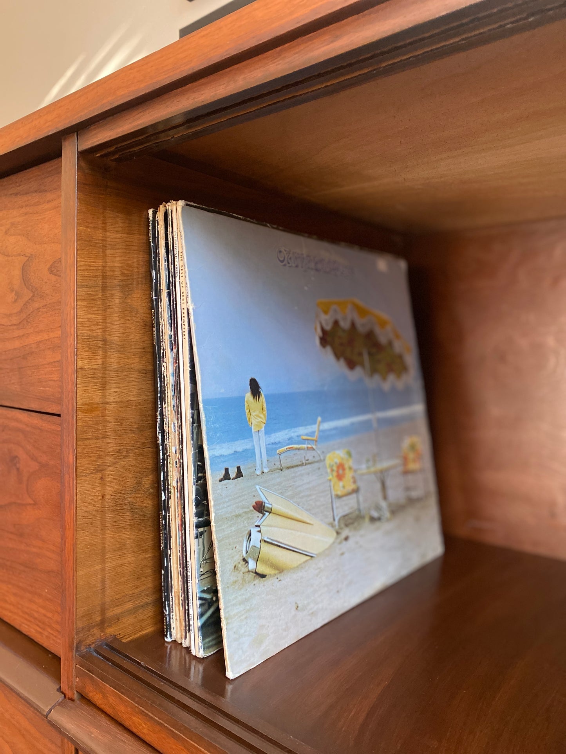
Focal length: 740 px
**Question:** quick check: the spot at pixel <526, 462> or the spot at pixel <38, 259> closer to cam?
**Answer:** The spot at pixel <38, 259>.

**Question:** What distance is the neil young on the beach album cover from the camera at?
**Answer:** Around 59.1 cm.

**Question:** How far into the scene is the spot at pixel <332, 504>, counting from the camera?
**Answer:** Around 60.6 cm.

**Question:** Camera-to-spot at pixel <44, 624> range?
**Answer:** Around 54.2 cm.

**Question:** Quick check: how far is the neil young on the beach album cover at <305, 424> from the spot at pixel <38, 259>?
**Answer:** Around 23.8 cm.

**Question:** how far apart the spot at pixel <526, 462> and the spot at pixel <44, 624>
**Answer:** Around 47.9 cm.

